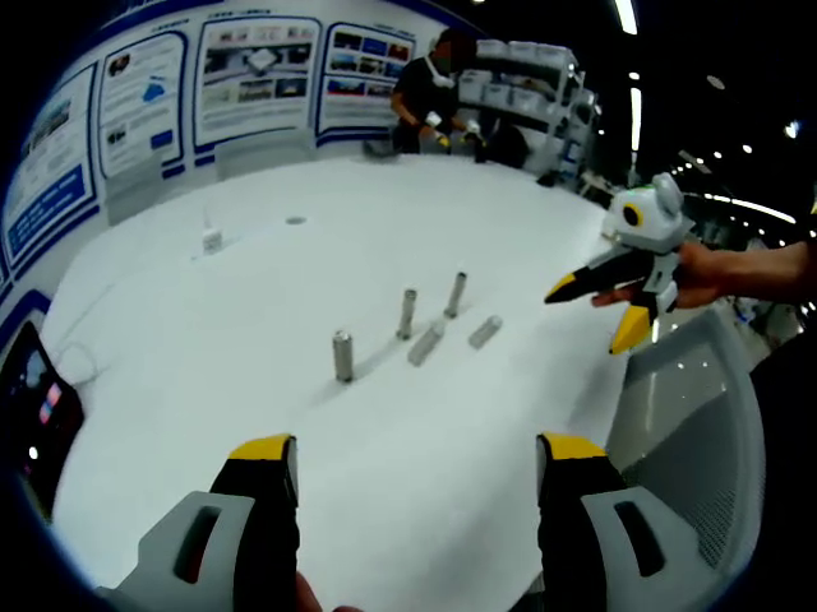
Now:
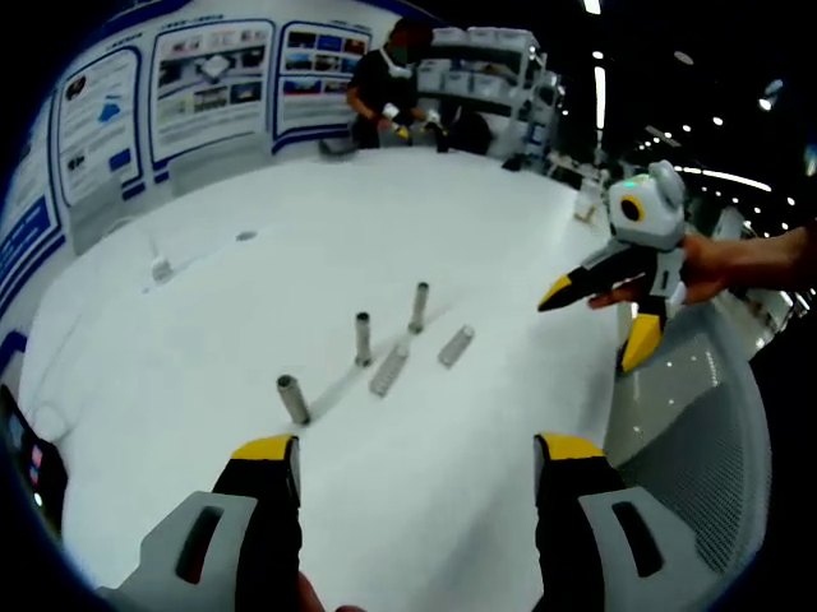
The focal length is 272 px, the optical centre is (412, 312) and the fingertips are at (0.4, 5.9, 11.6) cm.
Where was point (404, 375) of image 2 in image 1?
[438, 351]
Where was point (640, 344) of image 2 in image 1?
[628, 331]
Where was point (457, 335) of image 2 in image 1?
[486, 324]
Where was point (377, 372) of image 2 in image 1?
[414, 346]
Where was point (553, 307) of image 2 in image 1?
[558, 301]
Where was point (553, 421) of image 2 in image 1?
[568, 407]
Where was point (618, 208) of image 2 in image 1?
[621, 215]
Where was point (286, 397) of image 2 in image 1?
[338, 349]
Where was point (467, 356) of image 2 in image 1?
[495, 342]
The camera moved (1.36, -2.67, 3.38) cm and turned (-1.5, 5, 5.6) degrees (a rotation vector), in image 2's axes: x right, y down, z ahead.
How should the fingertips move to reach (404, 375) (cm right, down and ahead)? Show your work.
In image 1: (438, 351)
Lens distortion: small
Corrected for the turn = (438, 351) rotated by (1.5, -5, -5.6) degrees = (417, 342)
Disparity in y = 342 - 375 = -33 px
Pixels from centre = 342 - 312 = 30 px
Depth = (focal length * move down - pixels from centre * move ahead) / disparity = (272 * (-2.67) - 30 * 3.38) / (-33) = (-726.24 - 101.4) / (-33) = -827.64 / (-33) = 25.1 cm
Right of the camera = (x - centre x) * depth / focal length = (404 - 412) * 25.1 / 272 = -0.7 cm
Down from the camera = (y - centre y) * depth / focal length = (375 - 312) * 25.1 / 272 = 5.8 cm
Offset = (right, down, depth) - fingertips = (-0.7, 5.8, 25.1) - (0.4, 5.9, 11.6) = (-1.1, -0.1, 13.5) cm
Is that point where the fingertips would close? no
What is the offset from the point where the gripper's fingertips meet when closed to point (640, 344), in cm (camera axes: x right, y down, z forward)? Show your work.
In image 1: (628, 331)
Lens distortion: too large to triangulate
Estimated depth ≈ 14.3 cm
Right of the camera ≈ 16.3 cm
Down from the camera ≈ 2.3 cm
Offset = (right, down, depth) - fingertips = (16.3, 2.3, 14.3) - (0.4, 5.9, 11.6) = (15.9, -3.6, 2.7) cm
Is that point where the fingertips would close? no
